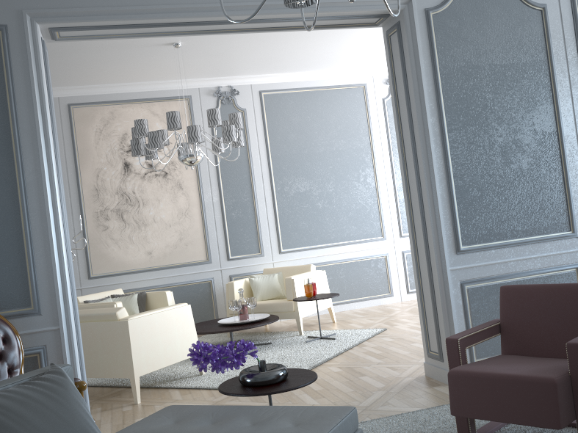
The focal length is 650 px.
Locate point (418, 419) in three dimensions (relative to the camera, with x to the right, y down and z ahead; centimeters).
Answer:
(63, 99, 317)

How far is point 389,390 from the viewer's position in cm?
381

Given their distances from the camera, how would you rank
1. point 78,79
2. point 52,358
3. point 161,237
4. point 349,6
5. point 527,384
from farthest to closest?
point 161,237
point 78,79
point 349,6
point 52,358
point 527,384

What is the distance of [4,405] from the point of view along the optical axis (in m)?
1.65

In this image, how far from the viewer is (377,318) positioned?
6599 millimetres

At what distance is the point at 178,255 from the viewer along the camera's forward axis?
6.97 m

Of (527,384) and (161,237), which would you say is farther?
(161,237)

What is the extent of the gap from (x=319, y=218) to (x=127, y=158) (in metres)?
2.21

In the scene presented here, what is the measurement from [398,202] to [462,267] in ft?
12.8

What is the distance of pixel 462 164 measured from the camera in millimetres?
3821

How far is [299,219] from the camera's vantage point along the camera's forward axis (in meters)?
7.34

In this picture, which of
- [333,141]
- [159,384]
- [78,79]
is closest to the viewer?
[159,384]

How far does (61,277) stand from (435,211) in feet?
6.82

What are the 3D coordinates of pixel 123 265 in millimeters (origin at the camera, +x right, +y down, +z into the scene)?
(-1745, 513, 6817)

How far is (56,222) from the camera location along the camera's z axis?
10.6ft

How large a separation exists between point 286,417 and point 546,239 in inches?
93.2

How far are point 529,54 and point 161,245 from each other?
4.28 meters

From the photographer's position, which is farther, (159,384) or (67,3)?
(159,384)

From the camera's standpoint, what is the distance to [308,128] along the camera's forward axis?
7418 millimetres

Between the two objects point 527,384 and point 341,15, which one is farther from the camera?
point 341,15

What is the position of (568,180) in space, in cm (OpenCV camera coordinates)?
(170, -22, 398)

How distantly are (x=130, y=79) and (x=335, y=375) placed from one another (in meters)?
3.95

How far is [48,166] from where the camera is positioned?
324 cm
